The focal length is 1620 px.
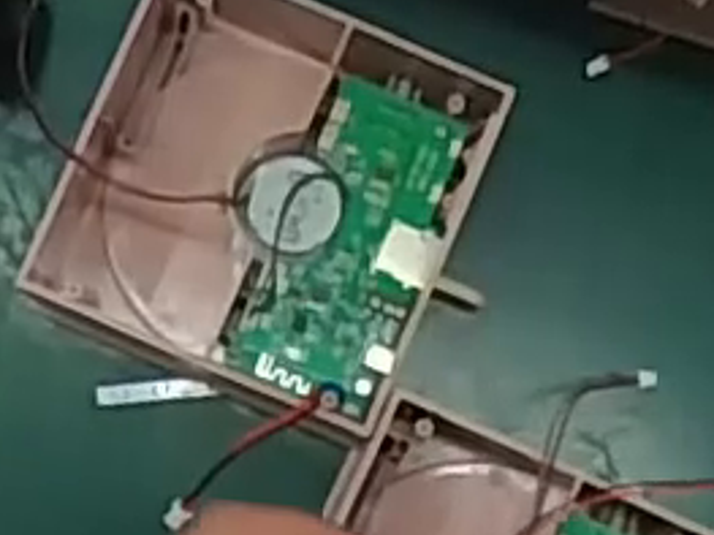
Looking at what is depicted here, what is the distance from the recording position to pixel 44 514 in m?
0.462

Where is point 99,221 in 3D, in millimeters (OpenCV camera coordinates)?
(-72, -13, 449)

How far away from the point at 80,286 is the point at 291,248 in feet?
0.200

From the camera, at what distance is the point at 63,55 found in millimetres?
466

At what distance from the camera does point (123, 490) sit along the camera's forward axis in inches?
18.15

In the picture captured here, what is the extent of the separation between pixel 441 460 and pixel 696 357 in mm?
105

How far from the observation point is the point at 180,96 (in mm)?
458

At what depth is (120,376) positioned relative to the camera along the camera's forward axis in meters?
0.455

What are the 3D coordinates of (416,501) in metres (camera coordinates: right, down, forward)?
(0.017, 0.066, 0.454)

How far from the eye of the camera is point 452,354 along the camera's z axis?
471 millimetres

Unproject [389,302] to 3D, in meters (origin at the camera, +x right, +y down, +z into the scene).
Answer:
(0.009, 0.009, 0.431)

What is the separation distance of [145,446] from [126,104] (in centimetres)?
9.7

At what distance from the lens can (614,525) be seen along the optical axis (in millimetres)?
438

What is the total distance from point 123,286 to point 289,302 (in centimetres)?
5.0

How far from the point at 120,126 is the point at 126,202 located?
0.022 m

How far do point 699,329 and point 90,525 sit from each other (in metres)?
0.199

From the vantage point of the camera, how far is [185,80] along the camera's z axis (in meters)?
0.459

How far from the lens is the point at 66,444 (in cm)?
46.0
